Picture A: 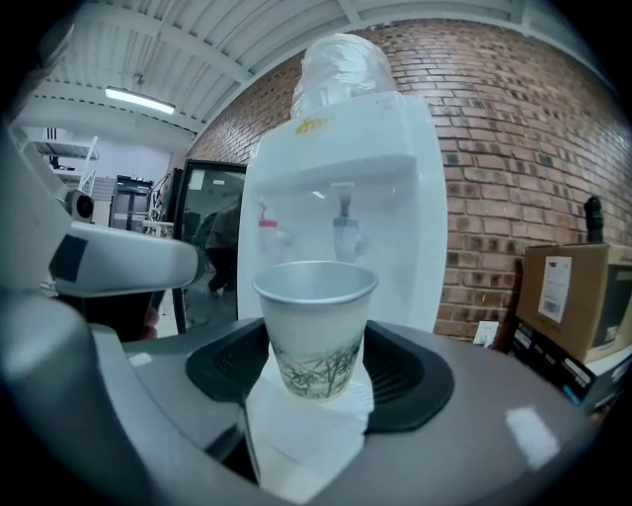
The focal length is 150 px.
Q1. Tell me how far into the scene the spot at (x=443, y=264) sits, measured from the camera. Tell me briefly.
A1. 10.6 cm.

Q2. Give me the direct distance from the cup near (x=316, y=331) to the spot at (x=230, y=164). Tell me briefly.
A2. ~85.1 cm

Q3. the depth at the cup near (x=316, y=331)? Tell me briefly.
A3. Depth: 5.9 cm.

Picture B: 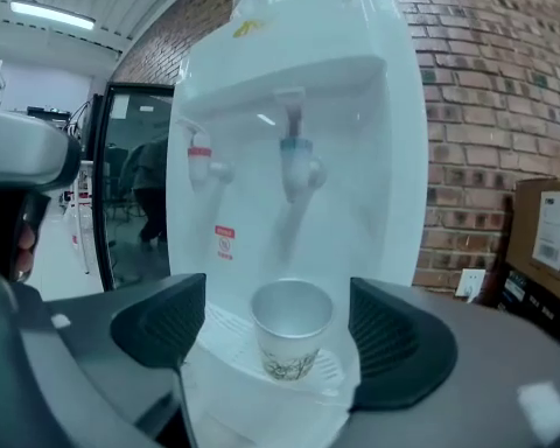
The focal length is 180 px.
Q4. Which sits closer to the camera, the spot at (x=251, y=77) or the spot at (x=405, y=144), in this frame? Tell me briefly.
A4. The closer one is the spot at (x=405, y=144).

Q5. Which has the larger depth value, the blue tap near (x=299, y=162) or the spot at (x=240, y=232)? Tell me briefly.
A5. I'd go with the spot at (x=240, y=232).

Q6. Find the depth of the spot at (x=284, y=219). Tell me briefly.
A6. The depth is 17.9 cm.

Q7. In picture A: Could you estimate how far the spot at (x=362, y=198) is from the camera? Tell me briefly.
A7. 15.8 cm or so.

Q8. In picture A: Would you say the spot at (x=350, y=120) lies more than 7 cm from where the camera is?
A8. Yes.

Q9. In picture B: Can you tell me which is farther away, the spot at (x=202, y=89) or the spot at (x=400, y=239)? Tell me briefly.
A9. I'd go with the spot at (x=202, y=89).

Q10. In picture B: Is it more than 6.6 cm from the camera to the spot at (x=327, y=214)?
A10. Yes.

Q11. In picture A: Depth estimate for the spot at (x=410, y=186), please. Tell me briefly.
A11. 12.0 cm from the camera.

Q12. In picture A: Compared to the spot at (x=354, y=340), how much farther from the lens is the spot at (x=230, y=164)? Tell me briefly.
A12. 55.8 cm more distance.

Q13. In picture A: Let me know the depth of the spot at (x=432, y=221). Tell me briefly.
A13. It's roughly 11.1 cm from the lens.

